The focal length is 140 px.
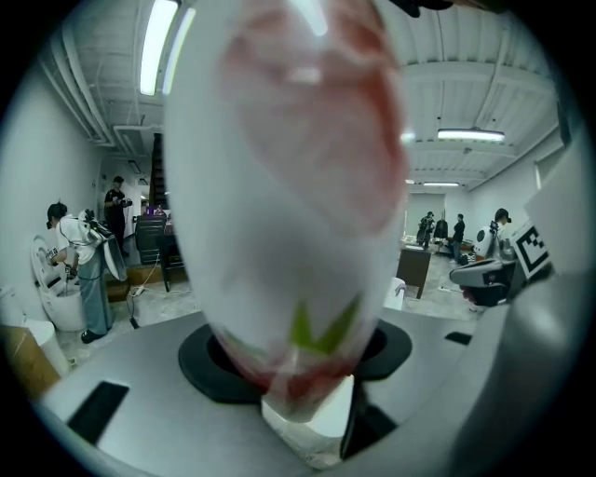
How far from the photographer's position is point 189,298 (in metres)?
1.590

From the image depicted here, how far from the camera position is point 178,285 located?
181.1 cm

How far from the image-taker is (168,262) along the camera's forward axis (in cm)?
182.6
